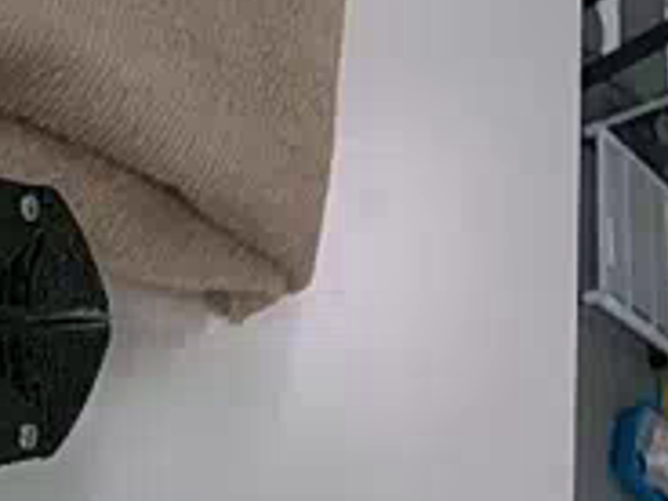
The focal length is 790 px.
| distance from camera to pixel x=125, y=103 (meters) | 0.220 |
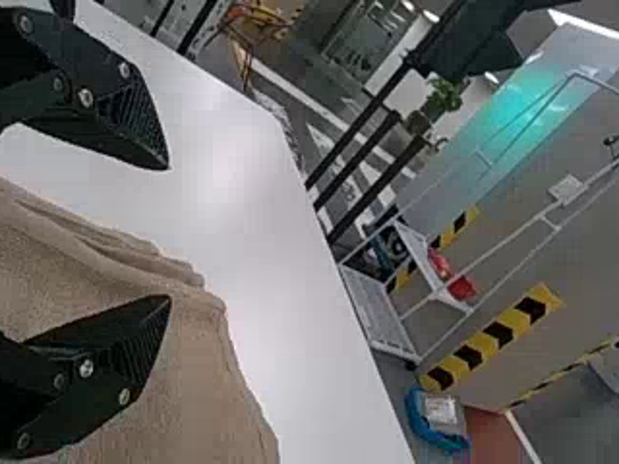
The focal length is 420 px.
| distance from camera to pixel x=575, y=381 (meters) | 4.313 |
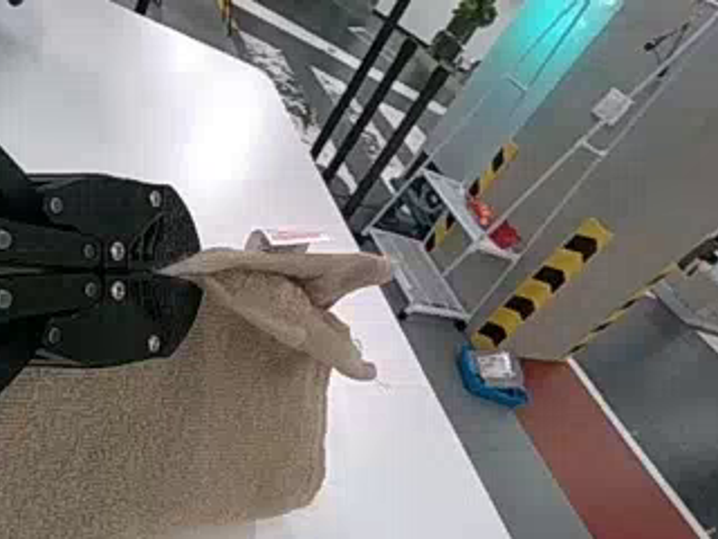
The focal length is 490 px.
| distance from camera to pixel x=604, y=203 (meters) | 1.983 |
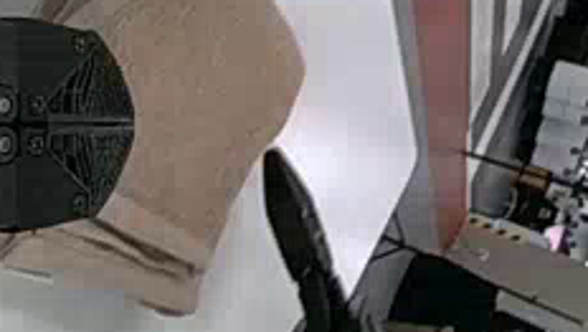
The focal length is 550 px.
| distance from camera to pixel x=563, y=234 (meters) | 7.623 |
